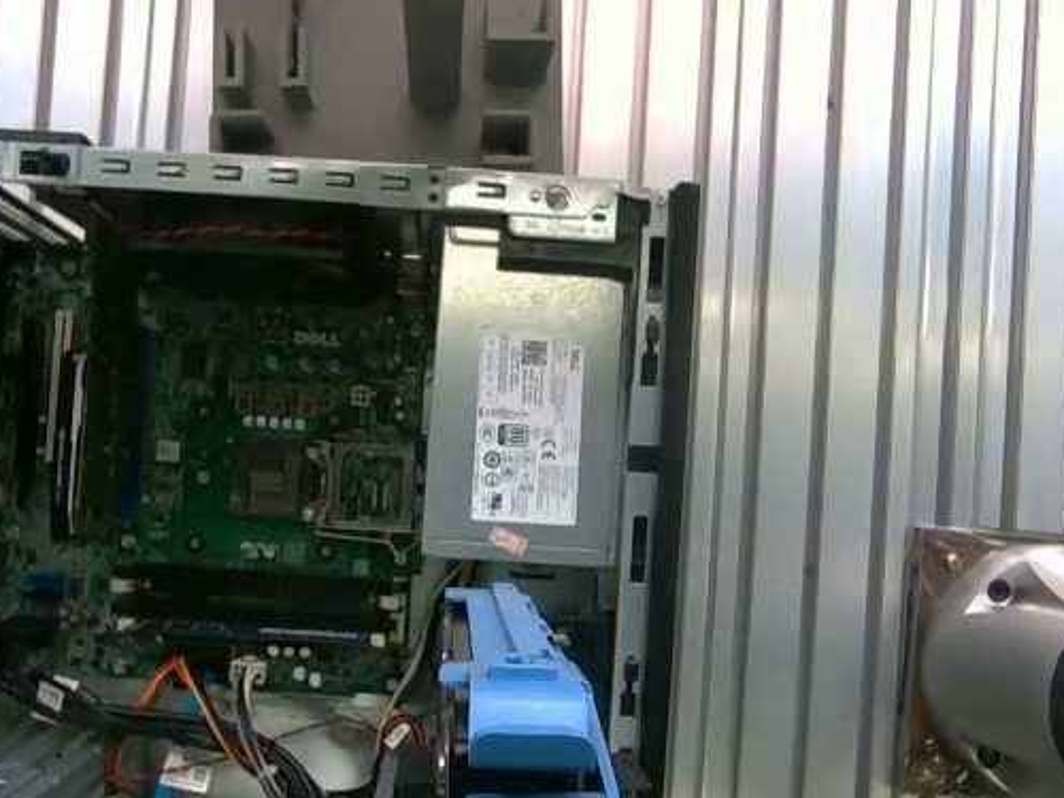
Longest side of the white printed sticker at 526,481 — how long, in cm? A rough figure will do. Leave out the unit.
8

How wide should I open the fingers to get around the white printed sticker at 526,481, in cm? A rough figure will do. Leave out the unit.
4

Estimate how far from the lens the white printed sticker at 526,481 is. Use cm. A rough figure will do. Leave out the unit.
34

